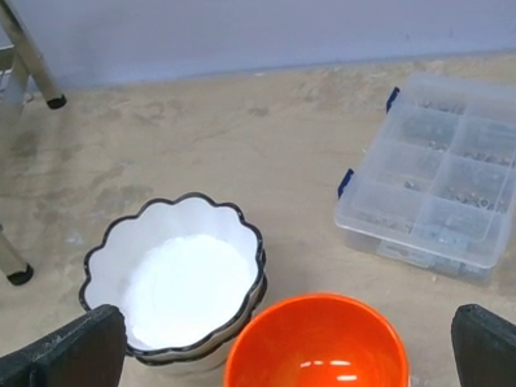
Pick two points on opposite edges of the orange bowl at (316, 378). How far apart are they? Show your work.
Physical size ≈ 11.0 cm
Edges: (224, 380), (407, 380)
Apparent size = 407 - 224 = 183 px
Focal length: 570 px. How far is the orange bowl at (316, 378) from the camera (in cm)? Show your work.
Depth = focal length × physical size / apparent size = 570 × 11.0 / 183 = 34.3 cm
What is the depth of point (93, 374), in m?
0.126
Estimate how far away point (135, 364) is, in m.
0.454
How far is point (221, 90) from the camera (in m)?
0.653
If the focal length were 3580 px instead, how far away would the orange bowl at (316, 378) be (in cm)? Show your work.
Depth = focal length × physical size / apparent size = 3580 × 11.0 / 183 = 215.2 cm
